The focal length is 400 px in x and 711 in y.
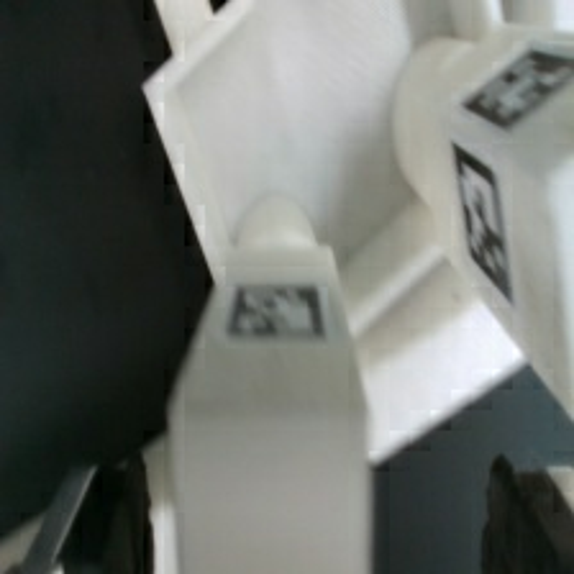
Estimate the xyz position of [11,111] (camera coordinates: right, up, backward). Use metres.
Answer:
(-0.096, 0.033, -0.140)

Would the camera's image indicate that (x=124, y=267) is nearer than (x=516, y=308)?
No

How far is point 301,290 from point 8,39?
11.4 cm

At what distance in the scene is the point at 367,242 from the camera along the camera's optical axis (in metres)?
0.161

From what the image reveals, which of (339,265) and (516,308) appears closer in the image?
(516,308)

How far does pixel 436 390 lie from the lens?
14.6 centimetres

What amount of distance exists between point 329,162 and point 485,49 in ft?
0.185

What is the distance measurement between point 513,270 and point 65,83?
14.1 centimetres

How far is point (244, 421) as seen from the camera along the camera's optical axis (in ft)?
0.201

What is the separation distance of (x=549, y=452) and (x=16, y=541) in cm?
23.9

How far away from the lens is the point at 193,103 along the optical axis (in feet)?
0.470

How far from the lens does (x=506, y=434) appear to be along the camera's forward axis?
0.188m

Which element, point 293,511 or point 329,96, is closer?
point 293,511

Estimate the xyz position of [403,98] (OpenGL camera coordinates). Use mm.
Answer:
(41, 37, -147)

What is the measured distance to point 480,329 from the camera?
0.471ft

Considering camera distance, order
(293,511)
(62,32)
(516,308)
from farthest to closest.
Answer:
(62,32) > (516,308) > (293,511)

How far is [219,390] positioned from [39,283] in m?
0.119

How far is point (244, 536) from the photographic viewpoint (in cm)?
6.5

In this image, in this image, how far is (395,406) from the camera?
14.5 centimetres

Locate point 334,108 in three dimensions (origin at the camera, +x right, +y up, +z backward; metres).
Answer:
(0.016, 0.036, -0.149)

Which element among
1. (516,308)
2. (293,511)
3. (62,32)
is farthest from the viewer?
(62,32)

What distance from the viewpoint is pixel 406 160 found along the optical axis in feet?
0.492
